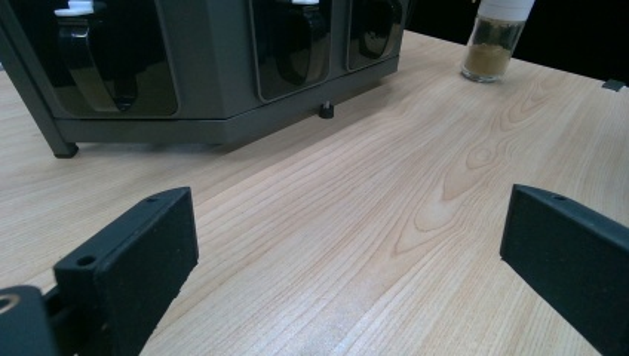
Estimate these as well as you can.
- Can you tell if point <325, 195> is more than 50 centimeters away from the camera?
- no
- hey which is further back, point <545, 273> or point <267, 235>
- point <267, 235>
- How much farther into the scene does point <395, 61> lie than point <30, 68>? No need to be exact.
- roughly 20 centimeters
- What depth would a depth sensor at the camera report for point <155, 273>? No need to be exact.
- roughly 7 centimeters
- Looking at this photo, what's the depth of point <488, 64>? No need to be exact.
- roughly 46 centimeters
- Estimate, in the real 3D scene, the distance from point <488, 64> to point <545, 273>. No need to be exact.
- roughly 47 centimeters
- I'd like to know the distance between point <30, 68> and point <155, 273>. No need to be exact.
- roughly 25 centimeters
